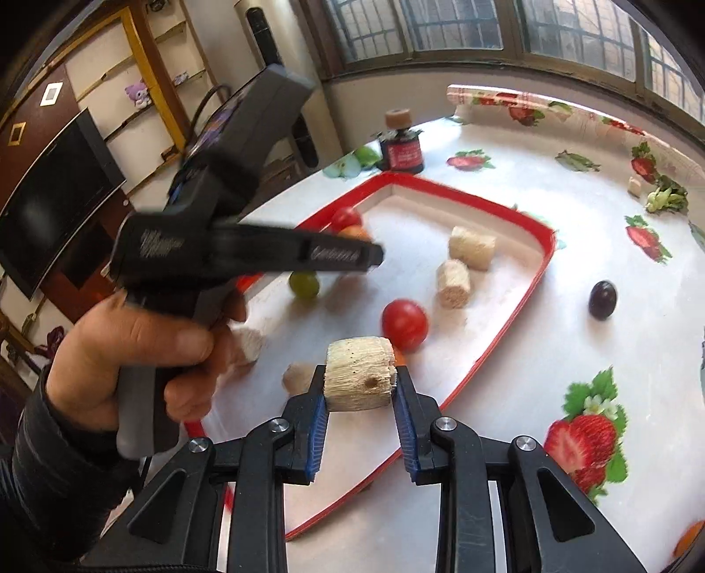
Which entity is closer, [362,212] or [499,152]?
[362,212]

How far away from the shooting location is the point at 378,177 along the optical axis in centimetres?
28.7

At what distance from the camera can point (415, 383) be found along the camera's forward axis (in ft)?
0.54

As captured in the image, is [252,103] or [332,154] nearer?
[252,103]

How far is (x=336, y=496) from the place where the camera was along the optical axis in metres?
0.13

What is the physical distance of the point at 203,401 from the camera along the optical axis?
0.399ft

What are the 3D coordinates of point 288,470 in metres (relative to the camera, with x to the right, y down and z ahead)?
(-0.019, 0.045, 0.062)

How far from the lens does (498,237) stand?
0.22 metres

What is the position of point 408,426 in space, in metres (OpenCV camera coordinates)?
(0.016, 0.039, 0.080)

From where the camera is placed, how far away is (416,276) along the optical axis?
8.53 inches

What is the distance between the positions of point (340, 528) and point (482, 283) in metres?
0.20

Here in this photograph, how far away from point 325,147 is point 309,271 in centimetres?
199.7

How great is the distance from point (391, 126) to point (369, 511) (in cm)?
38.5

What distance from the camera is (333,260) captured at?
0.12 m

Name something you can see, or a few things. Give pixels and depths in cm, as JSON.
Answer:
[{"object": "green grape", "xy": [304, 284], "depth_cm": 21.8}, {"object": "tomato", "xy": [404, 325], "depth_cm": 16.3}]

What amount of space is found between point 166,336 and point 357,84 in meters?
1.98

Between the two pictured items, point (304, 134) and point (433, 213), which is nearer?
point (433, 213)

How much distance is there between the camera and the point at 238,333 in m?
0.19
